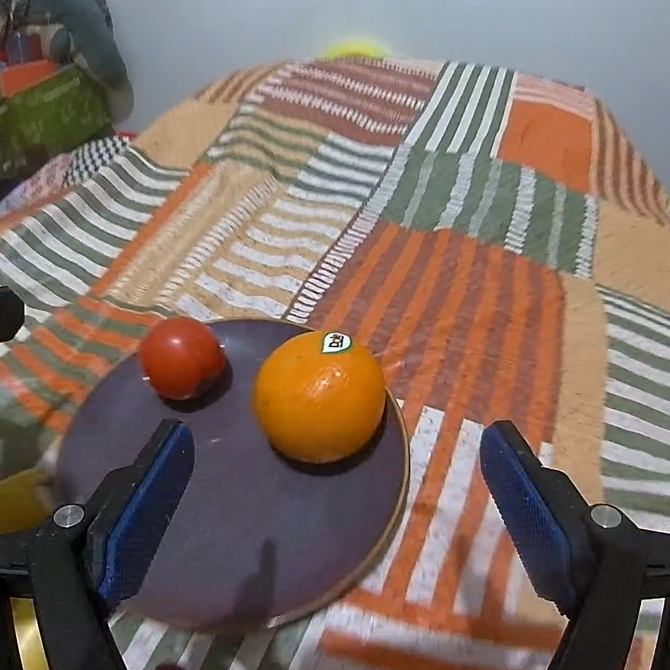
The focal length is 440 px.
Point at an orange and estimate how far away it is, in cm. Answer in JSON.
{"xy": [317, 391], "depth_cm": 19.4}
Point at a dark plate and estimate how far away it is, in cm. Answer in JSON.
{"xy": [266, 538], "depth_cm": 19.0}
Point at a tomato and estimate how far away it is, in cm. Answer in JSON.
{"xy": [179, 353], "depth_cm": 23.1}
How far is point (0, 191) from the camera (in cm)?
120.0
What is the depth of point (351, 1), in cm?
101.1
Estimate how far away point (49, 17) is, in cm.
99.2
